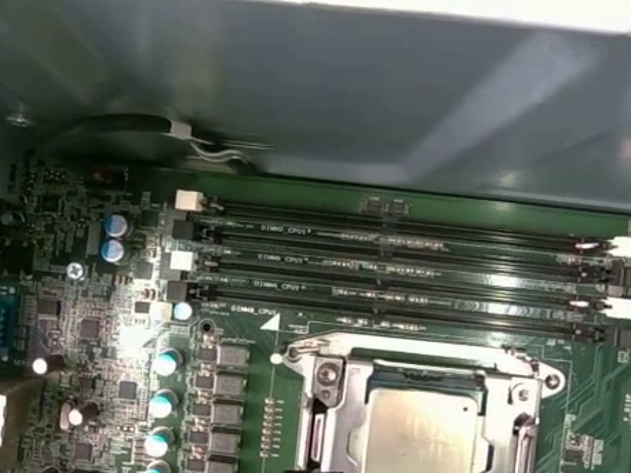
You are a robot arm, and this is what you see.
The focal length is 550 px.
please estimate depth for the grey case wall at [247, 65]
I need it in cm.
around 10.6 centimetres
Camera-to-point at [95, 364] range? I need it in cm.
around 19.1 centimetres
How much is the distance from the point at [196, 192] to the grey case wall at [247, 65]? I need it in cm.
around 7.9 centimetres
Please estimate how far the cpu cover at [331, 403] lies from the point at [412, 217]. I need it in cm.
around 7.3 centimetres
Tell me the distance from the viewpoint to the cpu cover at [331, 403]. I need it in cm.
around 19.2 centimetres
